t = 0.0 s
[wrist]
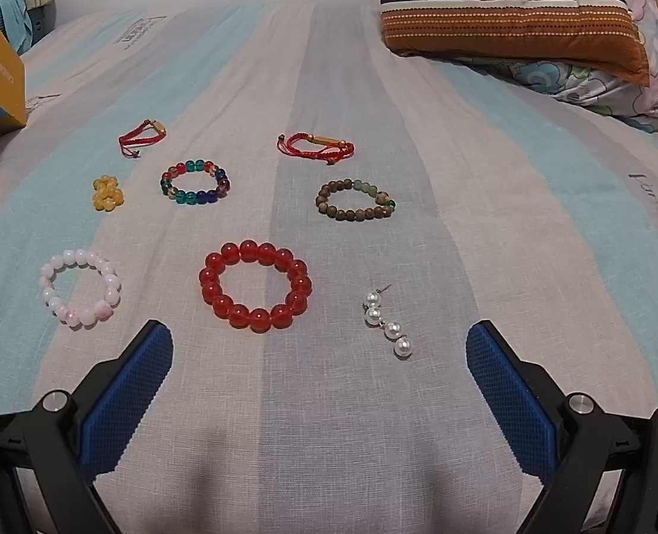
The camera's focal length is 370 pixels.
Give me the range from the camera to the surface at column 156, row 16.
Around 866 millimetres.

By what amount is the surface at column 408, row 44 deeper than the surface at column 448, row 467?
Around 560 millimetres.

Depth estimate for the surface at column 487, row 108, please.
Around 525 millimetres.

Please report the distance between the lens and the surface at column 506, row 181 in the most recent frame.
Around 352 millimetres.

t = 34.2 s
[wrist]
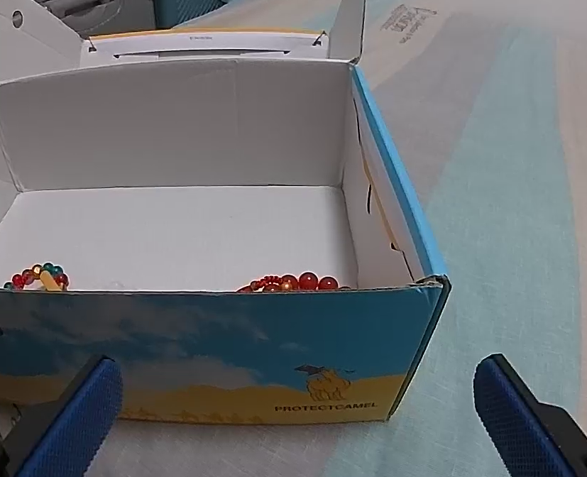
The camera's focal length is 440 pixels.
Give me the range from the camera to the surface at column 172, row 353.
Around 175 millimetres.

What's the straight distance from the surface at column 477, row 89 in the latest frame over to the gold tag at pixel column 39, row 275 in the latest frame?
Around 682 millimetres.

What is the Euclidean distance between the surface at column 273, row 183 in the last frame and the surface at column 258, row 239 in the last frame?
Around 71 millimetres.

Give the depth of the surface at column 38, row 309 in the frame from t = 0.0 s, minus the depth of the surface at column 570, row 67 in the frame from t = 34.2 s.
-602 millimetres.

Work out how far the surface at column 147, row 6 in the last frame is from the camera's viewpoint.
Around 931 millimetres.

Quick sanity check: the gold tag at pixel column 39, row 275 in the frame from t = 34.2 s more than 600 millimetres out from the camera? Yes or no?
No.

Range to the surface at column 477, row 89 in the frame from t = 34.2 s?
Around 659 millimetres.

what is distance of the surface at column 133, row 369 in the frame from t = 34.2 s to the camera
Around 185 millimetres.

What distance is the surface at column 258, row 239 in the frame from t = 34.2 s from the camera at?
Around 341 millimetres.

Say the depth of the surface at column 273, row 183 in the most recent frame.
Around 390 millimetres.

